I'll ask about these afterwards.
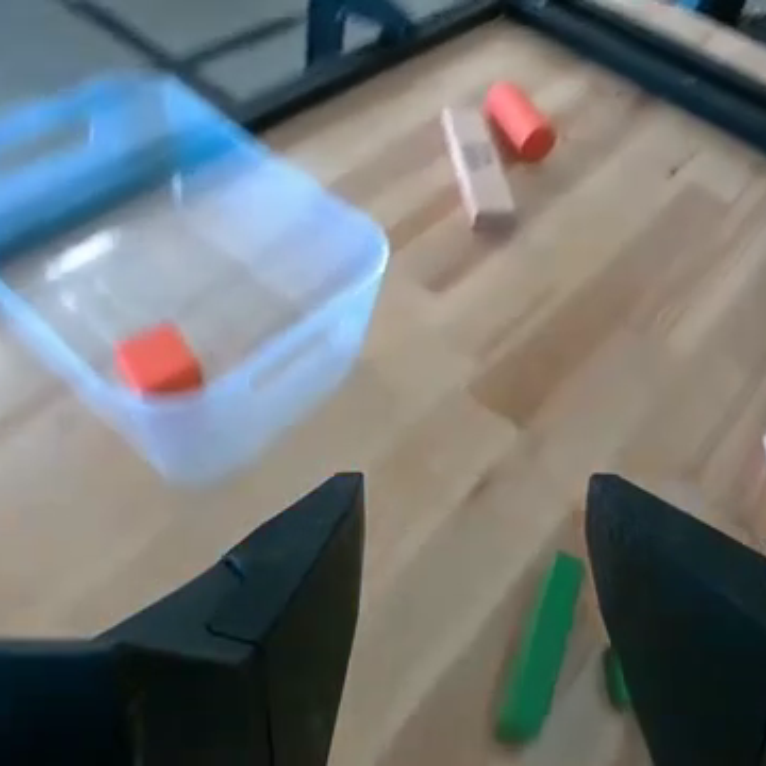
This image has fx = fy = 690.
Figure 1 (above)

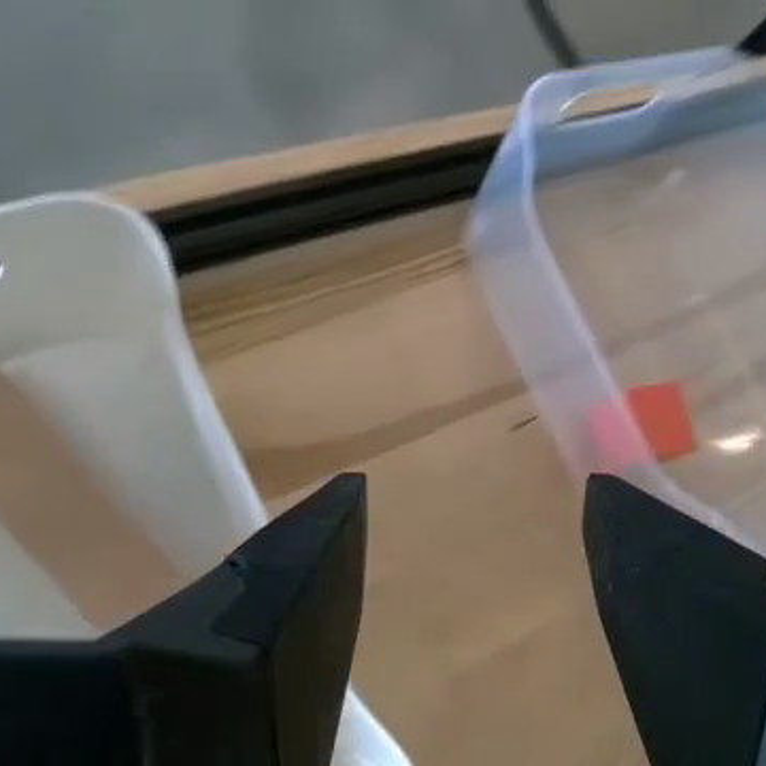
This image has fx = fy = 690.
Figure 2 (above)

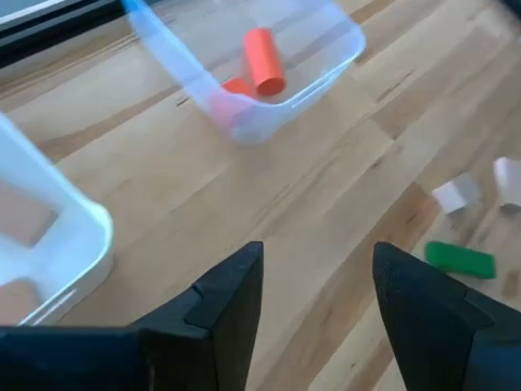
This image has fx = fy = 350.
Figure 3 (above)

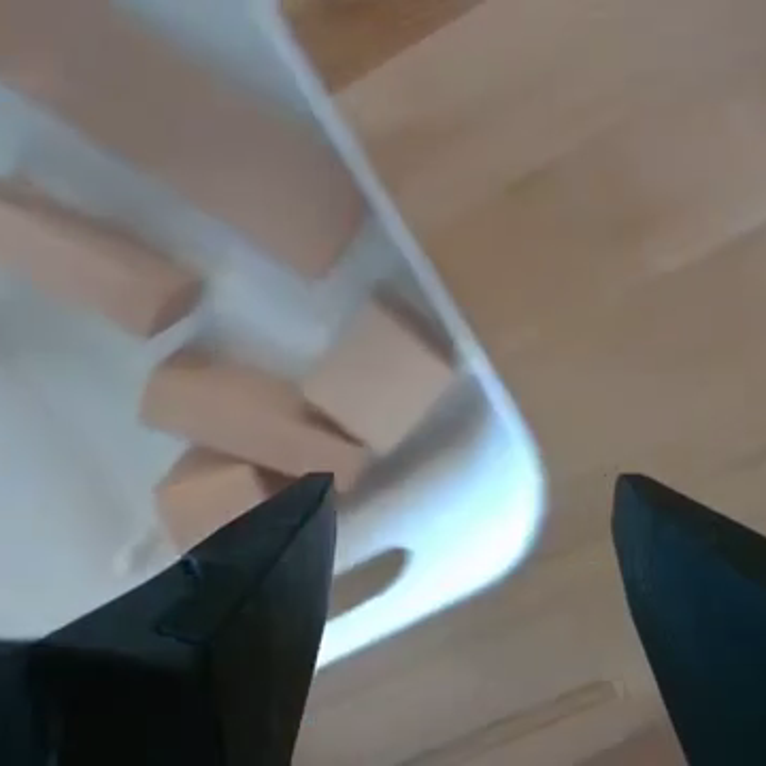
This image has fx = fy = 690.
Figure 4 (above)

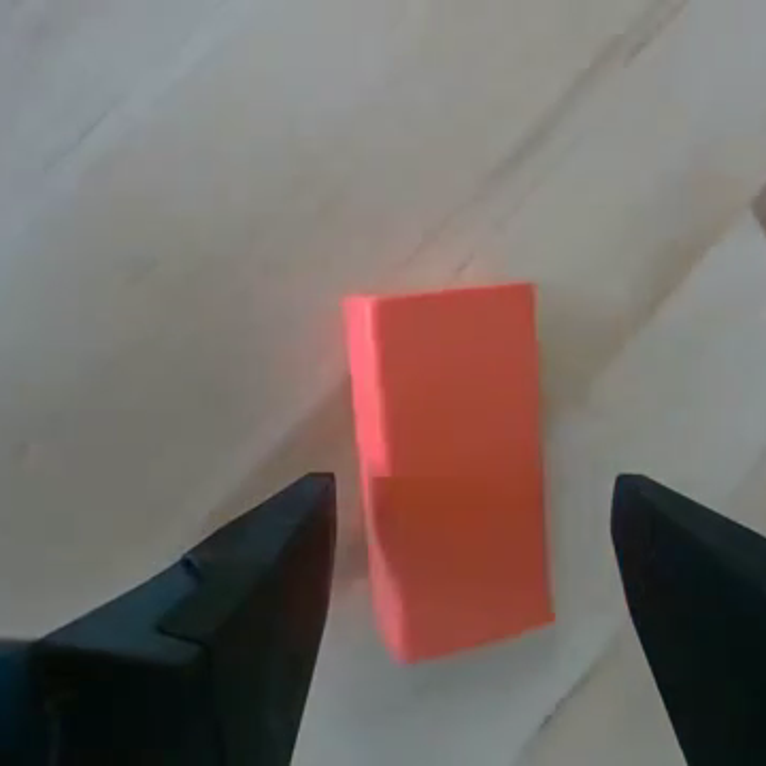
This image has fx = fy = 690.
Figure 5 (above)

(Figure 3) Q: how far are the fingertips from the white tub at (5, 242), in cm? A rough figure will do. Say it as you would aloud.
twenty-five centimetres
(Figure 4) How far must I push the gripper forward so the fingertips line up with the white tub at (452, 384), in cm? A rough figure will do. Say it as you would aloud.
ten centimetres
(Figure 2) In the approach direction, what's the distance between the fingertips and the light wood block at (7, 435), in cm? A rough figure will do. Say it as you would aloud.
eleven centimetres
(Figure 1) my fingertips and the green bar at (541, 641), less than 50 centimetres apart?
yes
